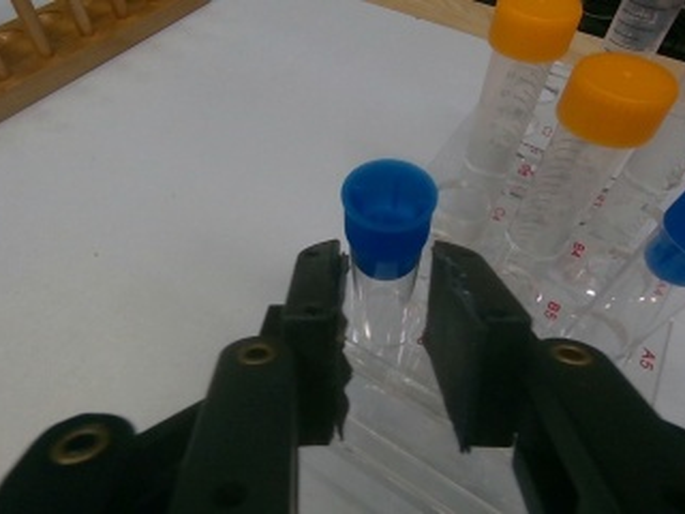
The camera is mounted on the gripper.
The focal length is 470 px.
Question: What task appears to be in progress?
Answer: Picking up or placing a tube at a rack.

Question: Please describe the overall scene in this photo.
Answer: Black gripper jaws are positioned around a clear tube with a blue cap. To the right, a transparent rack with red position labels holds further tubes, some with orange caps. A wooden rack with pegs sits at the upper left on a white surface.

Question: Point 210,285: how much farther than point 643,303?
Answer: 0.101 metres

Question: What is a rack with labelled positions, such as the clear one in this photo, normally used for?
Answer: It is normally used to hold tubes upright and keep them organised.

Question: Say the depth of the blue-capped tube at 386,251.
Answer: 0.072 metres

